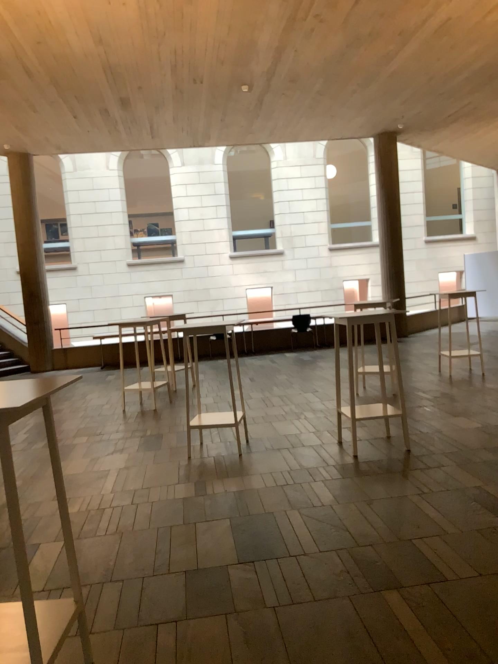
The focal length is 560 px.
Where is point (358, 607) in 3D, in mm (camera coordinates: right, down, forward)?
(484, 1242, 2490)

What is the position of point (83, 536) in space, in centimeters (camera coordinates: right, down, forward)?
(-104, 129, 346)

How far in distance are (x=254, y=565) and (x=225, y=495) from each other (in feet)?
3.42

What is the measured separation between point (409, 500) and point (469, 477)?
584mm

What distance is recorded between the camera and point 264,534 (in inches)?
129

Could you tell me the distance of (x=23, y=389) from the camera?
75.9 inches

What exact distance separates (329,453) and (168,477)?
1345 millimetres

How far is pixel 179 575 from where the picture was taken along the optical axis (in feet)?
9.47

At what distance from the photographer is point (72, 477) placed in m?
4.58

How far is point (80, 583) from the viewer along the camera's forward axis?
286cm

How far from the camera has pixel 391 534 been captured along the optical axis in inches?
124

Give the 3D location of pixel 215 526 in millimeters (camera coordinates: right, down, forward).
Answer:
(-216, 1222, 3451)

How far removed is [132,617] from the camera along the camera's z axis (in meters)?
2.55

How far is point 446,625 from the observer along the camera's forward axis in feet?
7.60

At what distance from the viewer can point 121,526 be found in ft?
11.7
